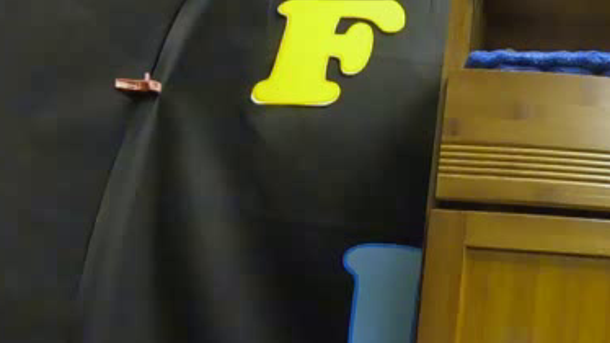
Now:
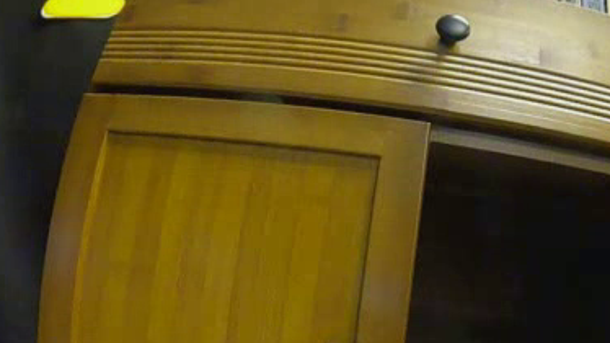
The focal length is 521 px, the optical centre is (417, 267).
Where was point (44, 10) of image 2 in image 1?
[254, 96]
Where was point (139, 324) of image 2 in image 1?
out of view
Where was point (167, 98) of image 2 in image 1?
[522, 215]
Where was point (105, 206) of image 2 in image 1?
[475, 316]
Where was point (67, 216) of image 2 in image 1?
[437, 325]
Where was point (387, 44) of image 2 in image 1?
out of view
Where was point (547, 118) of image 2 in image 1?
out of view
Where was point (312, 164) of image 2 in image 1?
out of view
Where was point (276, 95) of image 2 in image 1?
out of view
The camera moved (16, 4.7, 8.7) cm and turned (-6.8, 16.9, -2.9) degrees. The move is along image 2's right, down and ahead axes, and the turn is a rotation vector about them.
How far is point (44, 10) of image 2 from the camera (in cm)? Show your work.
Match in image 1: (254, 96)
Lens distortion: too large to triangulate
Estimated depth ≈ 72.9 cm
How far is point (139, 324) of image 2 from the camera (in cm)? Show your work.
Match in image 1: out of view, so can't triangulate
Estimated depth ≈ 35.3 cm
